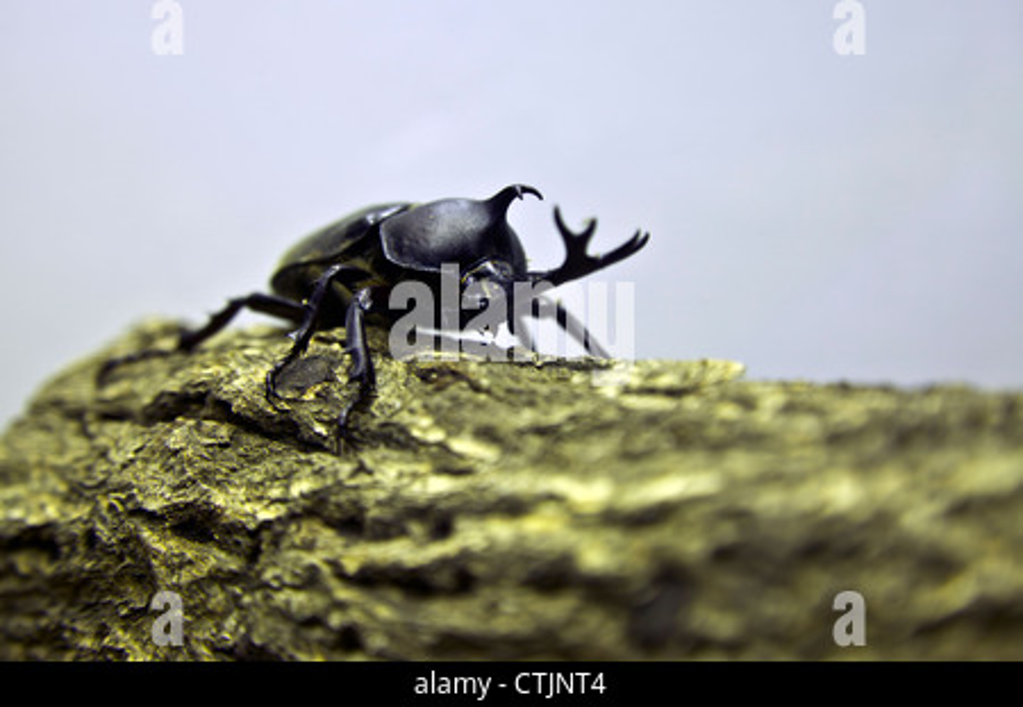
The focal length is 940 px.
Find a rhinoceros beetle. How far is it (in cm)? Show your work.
Location: (396, 258)
Edge pixels: (101, 371), (646, 235)
Size in the image = √((646 − 101)² + (371 − 235)²) = 562 px
Real size ≈ 7.5 cm
Depth = focal length × real size ÷ size in the image = 940 × 7.5 ÷ 562 = 12.5 cm
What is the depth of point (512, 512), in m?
0.080
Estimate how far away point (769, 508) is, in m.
0.073
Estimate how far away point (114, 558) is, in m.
0.113
